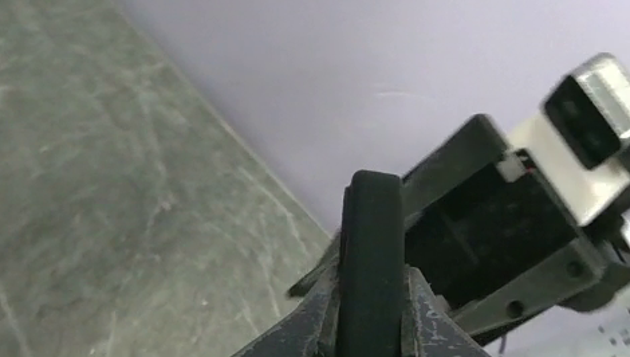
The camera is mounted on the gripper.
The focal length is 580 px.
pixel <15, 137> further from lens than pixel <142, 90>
No
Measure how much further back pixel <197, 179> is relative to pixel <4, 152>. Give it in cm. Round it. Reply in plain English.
Along the depth axis, pixel <197, 179> lies beyond pixel <4, 152> by 15 cm.
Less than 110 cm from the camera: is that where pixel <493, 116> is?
Yes
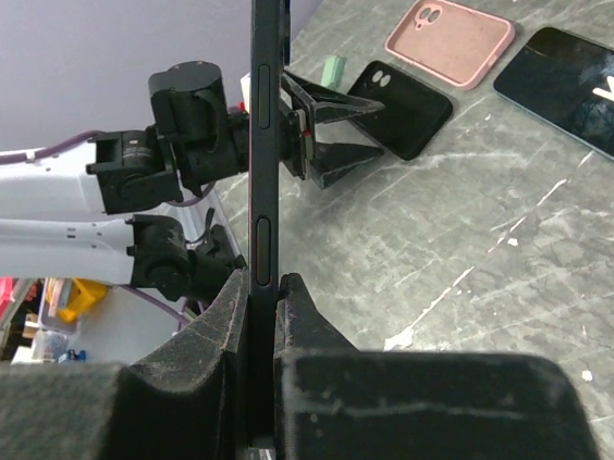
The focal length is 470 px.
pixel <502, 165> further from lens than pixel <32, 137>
No
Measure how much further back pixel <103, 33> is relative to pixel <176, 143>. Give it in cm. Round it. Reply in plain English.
Along the depth axis, pixel <103, 33> lies beyond pixel <176, 143> by 22 cm.
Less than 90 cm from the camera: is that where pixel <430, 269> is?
Yes
